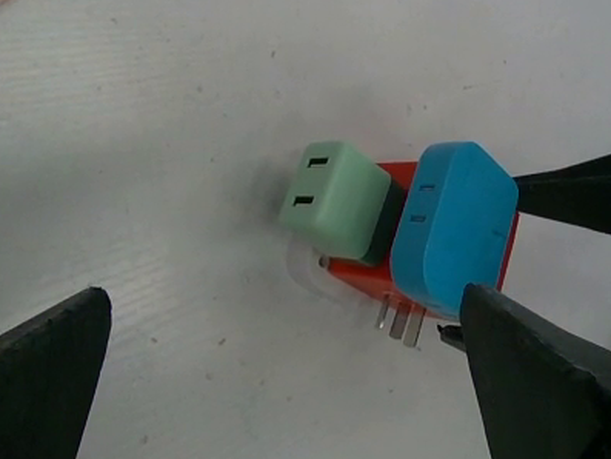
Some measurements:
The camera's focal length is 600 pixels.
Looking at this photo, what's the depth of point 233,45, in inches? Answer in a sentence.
In camera coordinates, point 233,45 has a depth of 10.4in.
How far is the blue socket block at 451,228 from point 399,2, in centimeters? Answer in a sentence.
As the crow flies, the blue socket block at 451,228 to point 399,2 is 17.1cm.
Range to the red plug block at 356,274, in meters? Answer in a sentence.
The distance between the lens and the red plug block at 356,274 is 0.277m.
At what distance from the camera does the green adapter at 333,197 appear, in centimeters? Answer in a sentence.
The z-distance from the camera to the green adapter at 333,197 is 23.7cm.
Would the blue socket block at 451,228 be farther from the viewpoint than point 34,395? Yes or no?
yes
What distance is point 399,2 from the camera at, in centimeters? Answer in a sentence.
Point 399,2 is at a depth of 33.5cm.
